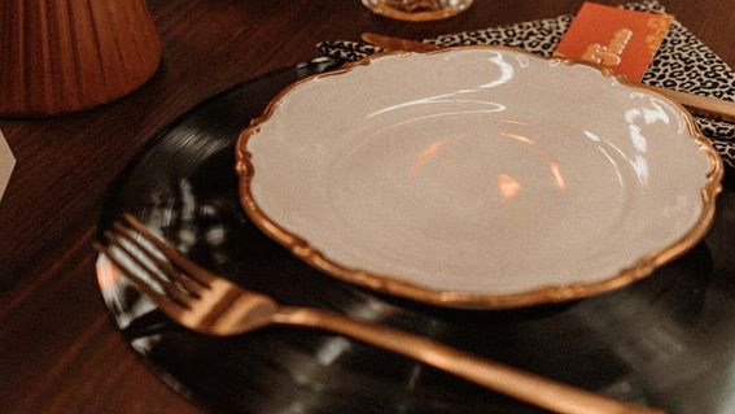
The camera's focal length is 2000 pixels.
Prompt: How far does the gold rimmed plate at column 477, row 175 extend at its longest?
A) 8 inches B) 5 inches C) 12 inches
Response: A

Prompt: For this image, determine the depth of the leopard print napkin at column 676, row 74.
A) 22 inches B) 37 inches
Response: B

